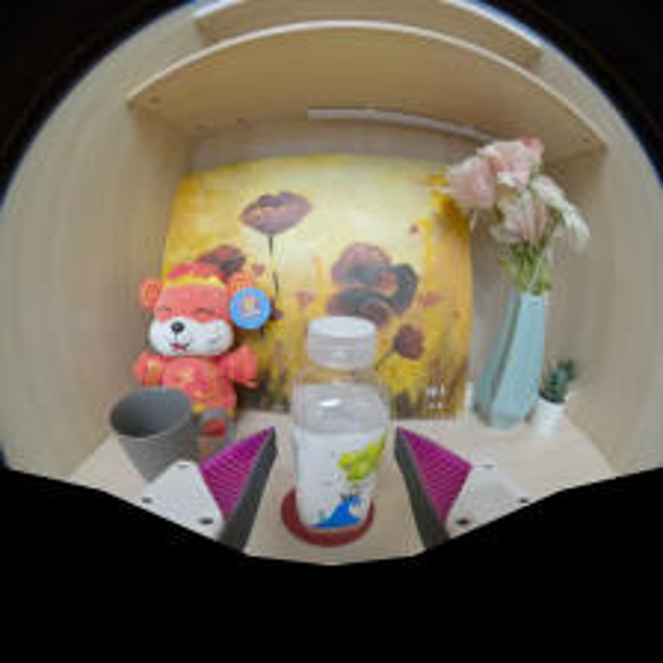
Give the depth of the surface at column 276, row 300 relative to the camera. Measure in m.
around 0.354 m

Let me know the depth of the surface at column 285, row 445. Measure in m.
around 0.303 m

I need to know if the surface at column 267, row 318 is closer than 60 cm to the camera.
yes

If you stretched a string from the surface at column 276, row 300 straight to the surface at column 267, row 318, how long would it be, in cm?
around 2.8 cm

